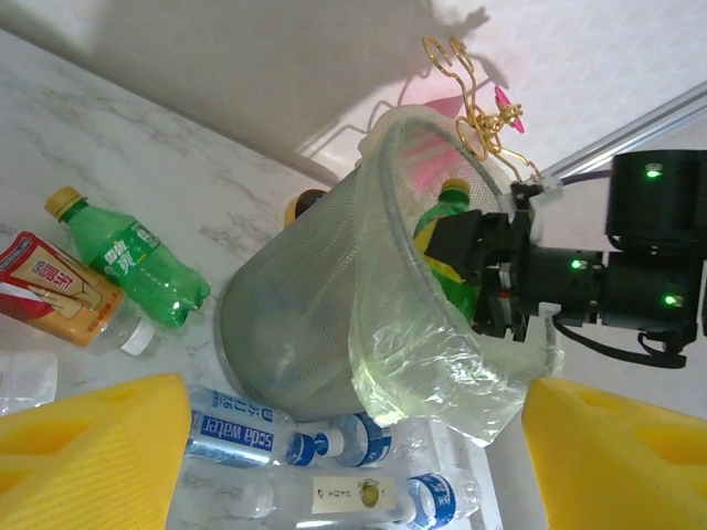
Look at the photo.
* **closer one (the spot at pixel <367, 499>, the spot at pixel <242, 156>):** The spot at pixel <367, 499>.
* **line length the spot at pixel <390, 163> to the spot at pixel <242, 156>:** 37 centimetres.
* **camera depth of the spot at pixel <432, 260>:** 35 centimetres.
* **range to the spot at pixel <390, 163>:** 32 centimetres.
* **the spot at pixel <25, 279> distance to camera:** 32 centimetres.
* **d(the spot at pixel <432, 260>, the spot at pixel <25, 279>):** 31 centimetres.
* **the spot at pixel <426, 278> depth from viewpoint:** 29 centimetres.
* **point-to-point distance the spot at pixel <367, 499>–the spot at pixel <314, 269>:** 27 centimetres.
